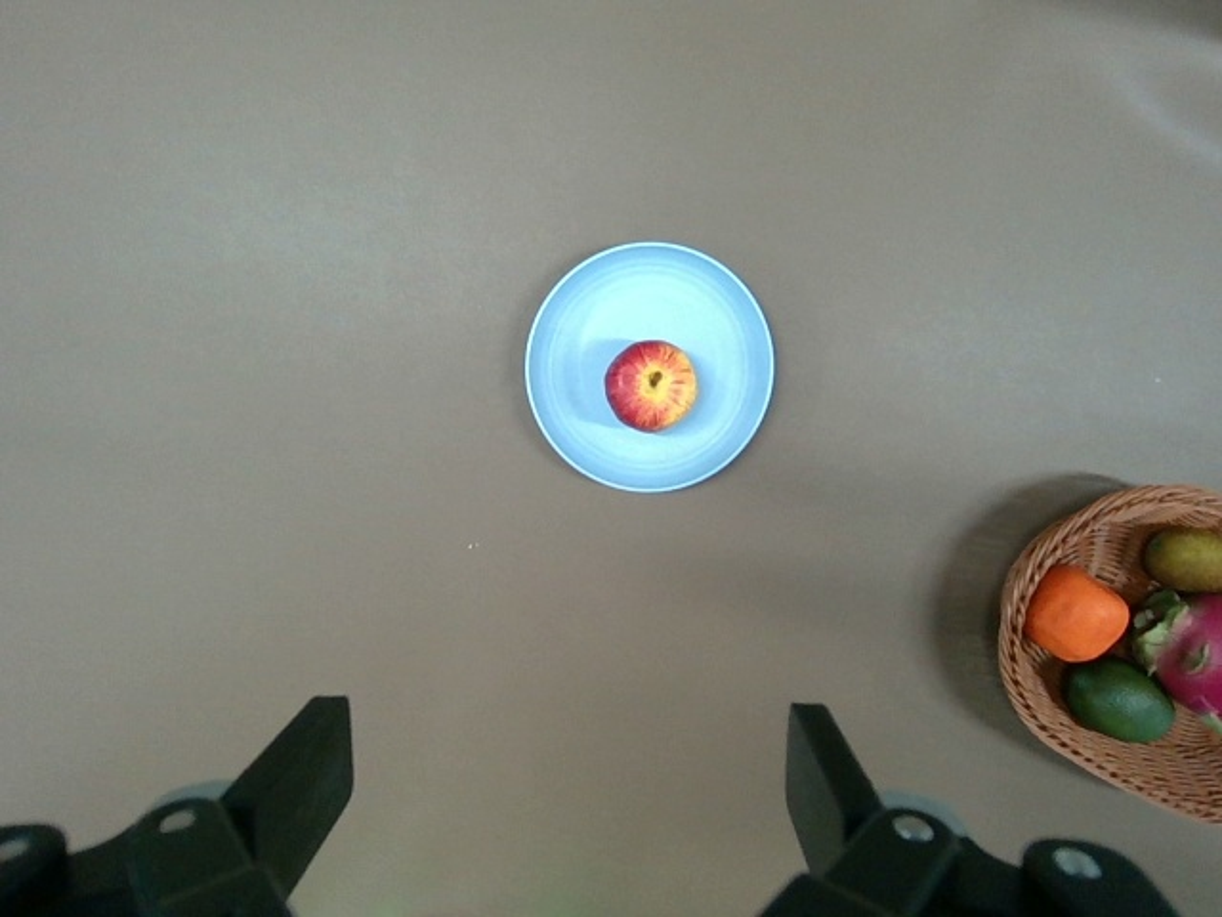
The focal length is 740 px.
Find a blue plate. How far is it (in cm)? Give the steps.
Position in the image: (573, 411)
Edge pixels: (526, 367), (774, 367)
Apparent size = 774 - 526 = 248 px
True size ≈ 19.9 cm
Distance from the camera = focal length · true size / apparent size = 740 · 19.9 / 248 = 59.4 cm
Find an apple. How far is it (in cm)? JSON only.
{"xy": [652, 383], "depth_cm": 55.3}
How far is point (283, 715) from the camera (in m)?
0.658
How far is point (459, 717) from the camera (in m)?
0.661
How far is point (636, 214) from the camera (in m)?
0.599
